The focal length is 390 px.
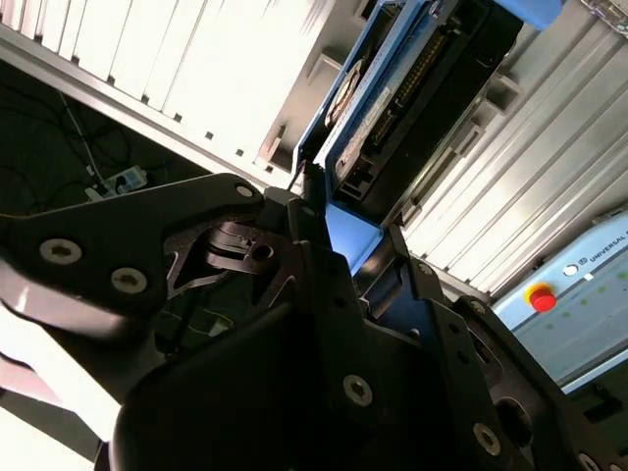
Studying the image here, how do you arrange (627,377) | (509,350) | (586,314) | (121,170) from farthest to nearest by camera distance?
(627,377), (121,170), (586,314), (509,350)

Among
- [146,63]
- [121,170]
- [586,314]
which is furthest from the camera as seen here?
[121,170]

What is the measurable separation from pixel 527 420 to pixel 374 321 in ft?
0.158

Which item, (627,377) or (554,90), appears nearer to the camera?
(554,90)

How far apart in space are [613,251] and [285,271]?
527 millimetres

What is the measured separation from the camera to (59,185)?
136.4 cm

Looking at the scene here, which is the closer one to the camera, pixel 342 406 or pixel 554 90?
pixel 342 406

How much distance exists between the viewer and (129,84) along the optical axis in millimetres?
421

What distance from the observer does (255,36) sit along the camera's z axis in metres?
0.394

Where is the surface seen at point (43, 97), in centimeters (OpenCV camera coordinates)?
(-85.5, -43.3, 122.1)

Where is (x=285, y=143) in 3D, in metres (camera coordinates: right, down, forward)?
(-0.031, -0.103, 0.443)

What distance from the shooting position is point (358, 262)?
141 mm

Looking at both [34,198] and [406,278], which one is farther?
[34,198]

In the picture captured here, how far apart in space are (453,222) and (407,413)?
0.453 meters

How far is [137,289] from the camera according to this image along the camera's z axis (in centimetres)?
6.8

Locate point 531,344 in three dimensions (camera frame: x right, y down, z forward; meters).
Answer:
(0.317, 0.161, 0.558)

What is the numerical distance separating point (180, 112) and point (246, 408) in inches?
17.00

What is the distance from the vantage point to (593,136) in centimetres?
43.5

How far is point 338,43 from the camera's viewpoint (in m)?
0.389

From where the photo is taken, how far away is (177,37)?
39.7cm

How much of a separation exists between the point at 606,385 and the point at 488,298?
6.037 ft

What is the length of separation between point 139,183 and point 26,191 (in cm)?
42.8

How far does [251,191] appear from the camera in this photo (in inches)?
4.39
